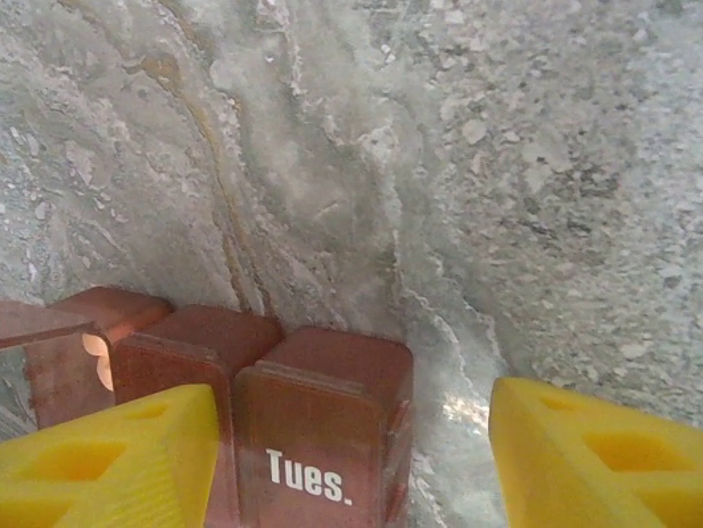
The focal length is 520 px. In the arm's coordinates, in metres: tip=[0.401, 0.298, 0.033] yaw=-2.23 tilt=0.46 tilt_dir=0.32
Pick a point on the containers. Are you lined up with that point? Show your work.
Containers: at (324, 423)
Spot straight below the gripper: (353, 406)
Error right in the picture ≈ -0.001 m
Error up in the picture ≈ 0.002 m
Picture right, in the arm's axes = (cos(yaw), sin(yaw)) = (cos(-2.23), sin(-2.23)) = (-0.612, -0.790)
Picture up, in the arm's axes = (-sin(yaw), cos(yaw)) = (0.790, -0.612)
Move = error right × picture right + error up × picture up = -0.001 × (-0.612, -0.790) + 0.002 × (0.790, -0.612) = (0.002, 0.000) m
New position = tip + move = (0.401, 0.298) + (0.002, 0.000) = (0.403, 0.298) m
Length of the move = √(0.002² + 0.000²) = 0.002 m
Lined up (within 0.02 m)? 0.002 < 0.02, so yes
